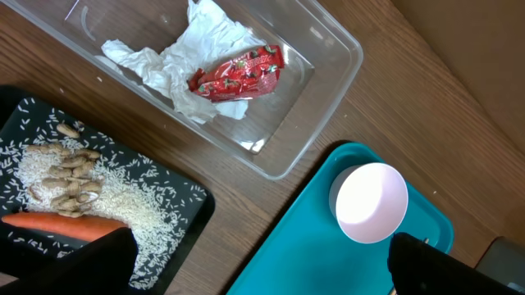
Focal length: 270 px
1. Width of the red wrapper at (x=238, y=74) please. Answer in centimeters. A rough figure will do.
roughly 5 cm
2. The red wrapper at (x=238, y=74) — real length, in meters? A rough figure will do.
0.11 m or so.
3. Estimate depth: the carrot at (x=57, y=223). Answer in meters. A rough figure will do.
0.31 m, roughly.
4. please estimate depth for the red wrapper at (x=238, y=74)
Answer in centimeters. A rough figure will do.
Roughly 31 cm from the viewpoint.
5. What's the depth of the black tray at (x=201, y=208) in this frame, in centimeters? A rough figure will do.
Close to 37 cm.
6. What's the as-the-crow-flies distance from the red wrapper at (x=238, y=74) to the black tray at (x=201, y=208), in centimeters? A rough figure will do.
They're about 19 cm apart.
